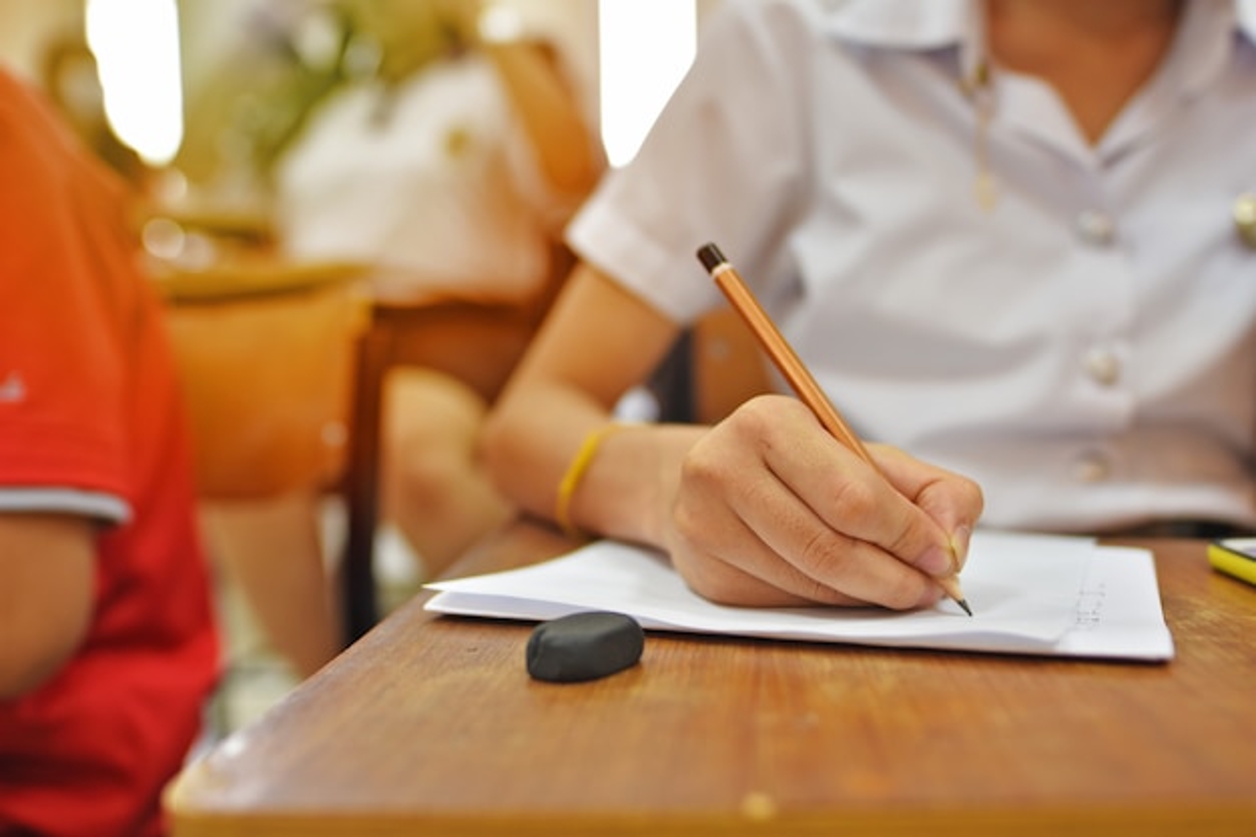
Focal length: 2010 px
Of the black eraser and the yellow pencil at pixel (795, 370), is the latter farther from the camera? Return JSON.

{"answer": true}

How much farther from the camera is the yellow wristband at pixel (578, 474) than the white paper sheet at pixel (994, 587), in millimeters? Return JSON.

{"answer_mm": 131}

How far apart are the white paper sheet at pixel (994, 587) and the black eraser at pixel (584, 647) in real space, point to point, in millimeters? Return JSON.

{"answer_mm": 179}

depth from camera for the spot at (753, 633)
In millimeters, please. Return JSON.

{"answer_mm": 647}

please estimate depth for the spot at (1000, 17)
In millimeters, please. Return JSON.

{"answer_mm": 985}

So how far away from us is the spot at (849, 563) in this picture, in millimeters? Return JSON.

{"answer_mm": 656}

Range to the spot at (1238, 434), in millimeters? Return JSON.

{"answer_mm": 943}

